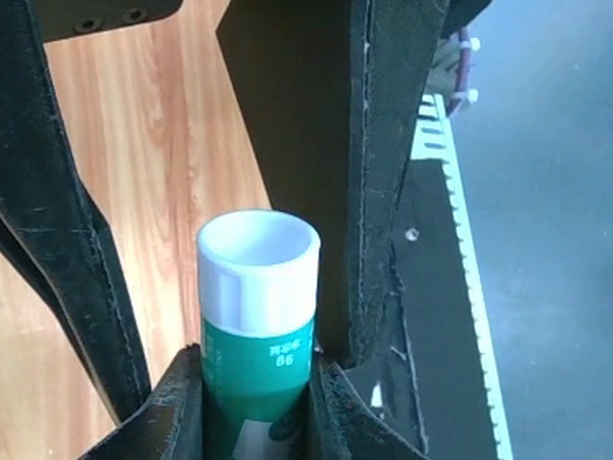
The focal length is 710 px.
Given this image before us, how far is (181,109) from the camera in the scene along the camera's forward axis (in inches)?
15.99

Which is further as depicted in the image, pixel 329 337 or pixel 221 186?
pixel 221 186

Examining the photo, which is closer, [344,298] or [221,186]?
[344,298]

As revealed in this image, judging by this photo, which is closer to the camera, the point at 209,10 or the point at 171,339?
the point at 171,339

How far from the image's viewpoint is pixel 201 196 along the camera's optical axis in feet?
1.292

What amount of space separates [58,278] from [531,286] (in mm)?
436

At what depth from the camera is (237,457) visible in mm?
122

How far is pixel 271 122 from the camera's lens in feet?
0.448

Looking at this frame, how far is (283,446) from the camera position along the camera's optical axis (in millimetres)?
122

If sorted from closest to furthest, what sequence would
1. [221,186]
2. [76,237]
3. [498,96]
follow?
[76,237]
[221,186]
[498,96]

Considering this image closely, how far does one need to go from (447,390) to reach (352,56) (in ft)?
1.161

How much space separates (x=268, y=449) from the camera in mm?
121

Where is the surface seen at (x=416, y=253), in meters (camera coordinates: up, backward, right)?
(-0.016, -0.450, 0.068)

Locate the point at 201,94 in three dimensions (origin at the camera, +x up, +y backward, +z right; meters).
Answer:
(0.078, -0.415, -0.061)

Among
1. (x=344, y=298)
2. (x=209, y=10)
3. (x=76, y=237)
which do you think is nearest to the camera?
(x=76, y=237)

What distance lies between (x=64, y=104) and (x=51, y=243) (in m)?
0.301

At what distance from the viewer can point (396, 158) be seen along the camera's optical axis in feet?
0.387

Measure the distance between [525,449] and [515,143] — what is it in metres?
0.217

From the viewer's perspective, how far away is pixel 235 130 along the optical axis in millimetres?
419

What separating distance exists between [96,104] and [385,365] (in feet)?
0.717

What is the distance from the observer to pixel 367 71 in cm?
10.8

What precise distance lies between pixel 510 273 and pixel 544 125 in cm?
13.2

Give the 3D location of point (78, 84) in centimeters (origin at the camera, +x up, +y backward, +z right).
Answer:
(7.7, -38.0, -12.3)
